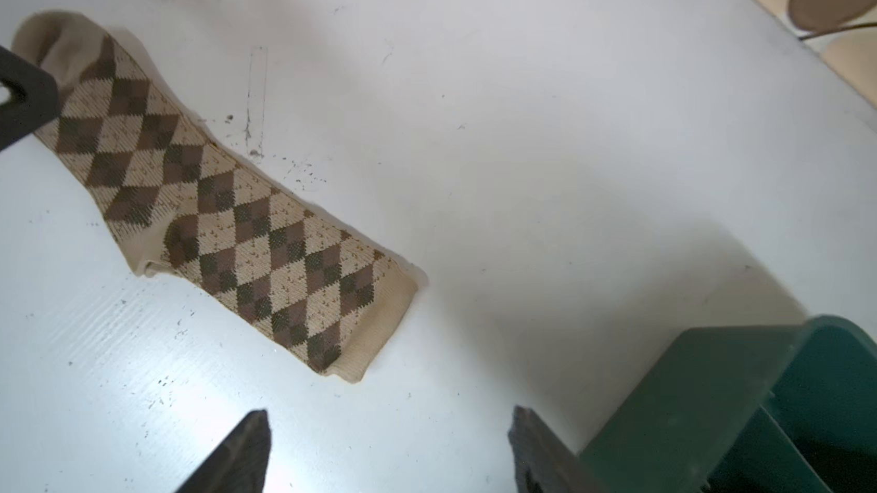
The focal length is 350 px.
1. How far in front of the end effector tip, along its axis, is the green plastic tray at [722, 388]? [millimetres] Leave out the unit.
77
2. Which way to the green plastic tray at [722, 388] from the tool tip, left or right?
right
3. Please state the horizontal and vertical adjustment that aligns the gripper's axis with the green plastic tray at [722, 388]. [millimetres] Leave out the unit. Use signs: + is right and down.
[191, 77]
